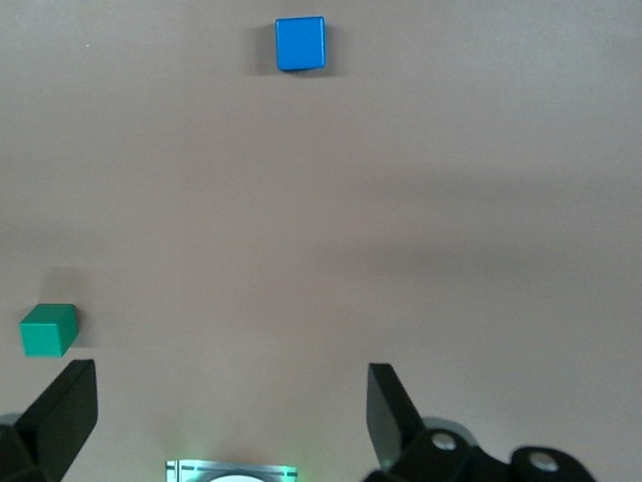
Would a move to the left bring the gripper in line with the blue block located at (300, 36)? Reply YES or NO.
NO.
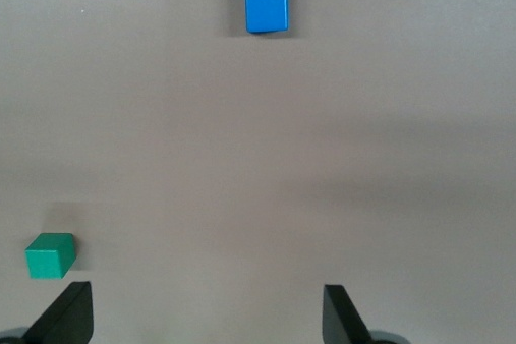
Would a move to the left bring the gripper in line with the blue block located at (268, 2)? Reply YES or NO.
NO.
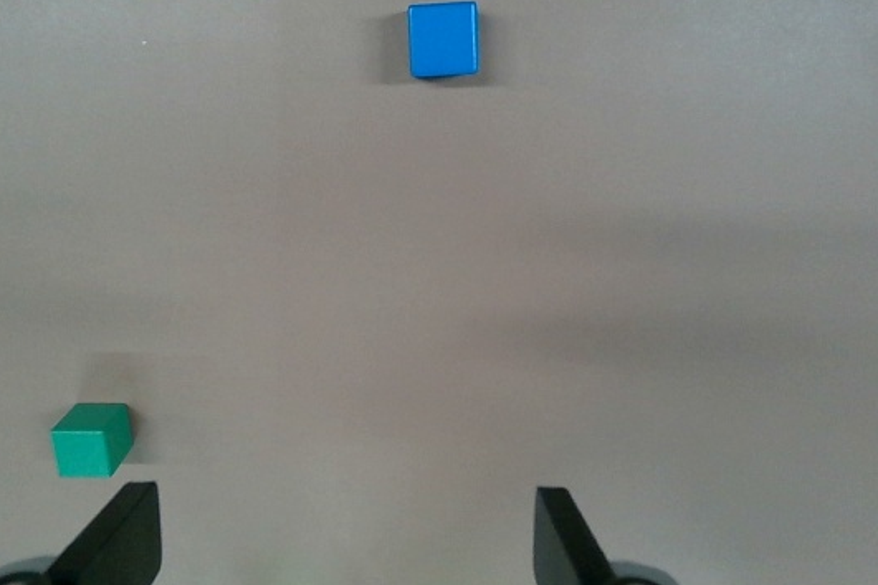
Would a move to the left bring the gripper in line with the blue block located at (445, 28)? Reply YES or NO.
NO.
